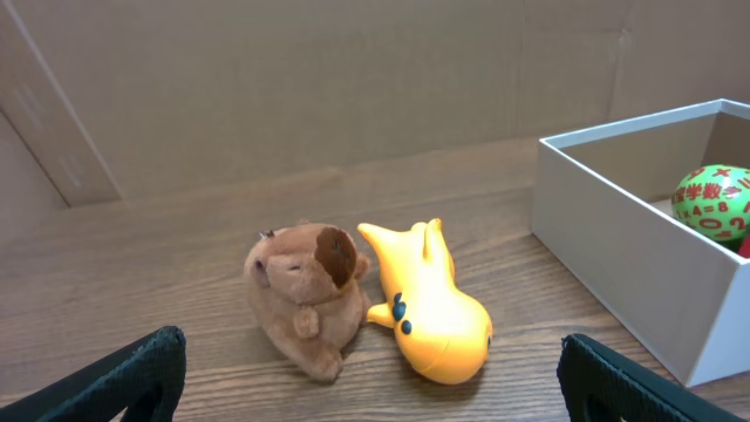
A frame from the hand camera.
Cutting the photo along a vertical line between the yellow toy at (428, 307) and the brown plush animal at (307, 292), which half, left or right, would the yellow toy at (428, 307) end up in? right
After trading the spots of the yellow toy at (428, 307) and the brown plush animal at (307, 292), which way would the yellow toy at (428, 307) have moved in the picture, left or right? left
